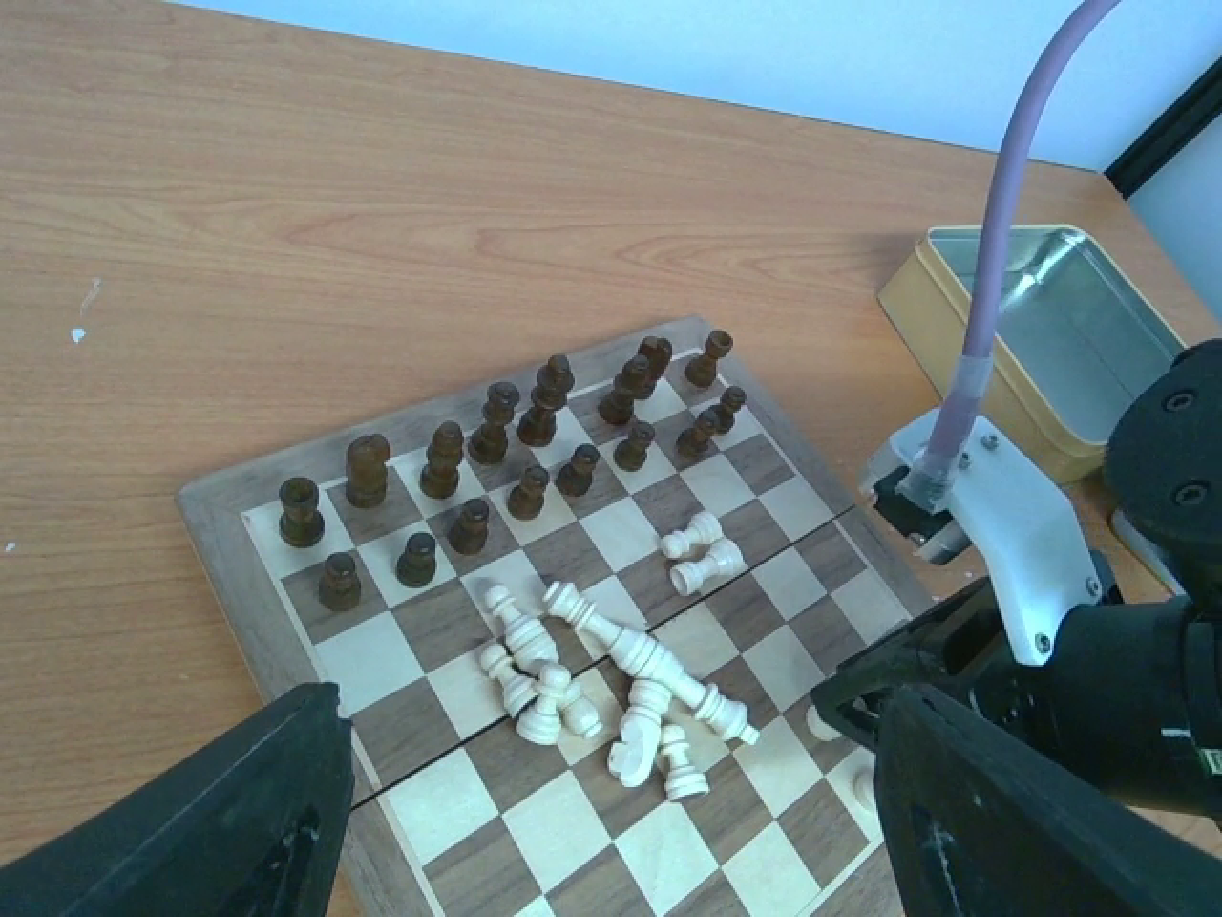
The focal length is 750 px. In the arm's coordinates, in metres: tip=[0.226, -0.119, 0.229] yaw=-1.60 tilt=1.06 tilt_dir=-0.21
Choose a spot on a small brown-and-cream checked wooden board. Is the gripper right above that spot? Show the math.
Small brown-and-cream checked wooden board: pixel (472, 822)
Spot straight below the gripper: (434, 878)
Offset right in the picture ≈ 0.011 m
Offset up in the picture ≈ 0.017 m
Picture right, in the arm's axes = (cos(yaw), sin(yaw)) = (cos(-1.60), sin(-1.60)) = (-0.029, -1.000)
Picture up, in the arm's axes = (-sin(yaw), cos(yaw)) = (1.000, -0.029)
Move = offset right * picture right + offset up * picture up = 0.011 * (-0.029, -1.000) + 0.017 * (1.000, -0.029) = (0.017, -0.011) m
Goal = tip + move = (0.226, -0.119) + (0.017, -0.011) = (0.243, -0.130) m
Distance to move = sqrt(0.017^2 + (-0.011)^2) = 0.02025 m
Lined up (within 0.02 m)? 0.02025 >= 0.02, so no
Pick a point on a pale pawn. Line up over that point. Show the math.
Pale pawn: pixel (701, 530)
Spot straight below the gripper: (434, 878)
Offset right in the picture ≈ 0.100 m
Offset up in the picture ≈ 0.142 m
Picture right, in the arm's axes = (cos(yaw), sin(yaw)) = (cos(-1.60), sin(-1.60)) = (-0.029, -1.000)
Picture up, in the arm's axes = (-sin(yaw), cos(yaw)) = (1.000, -0.029)
Move = offset right * picture right + offset up * picture up = 0.100 * (-0.029, -1.000) + 0.142 * (1.000, -0.029) = (0.139, -0.104) m
Goal = tip + move = (0.226, -0.119) + (0.139, -0.104) = (0.365, -0.223) m
Distance to move = sqrt(0.139^2 + (-0.104)^2) = 0.174 m
Already lined up (within 0.02 m)? 0.174 >= 0.02, so no
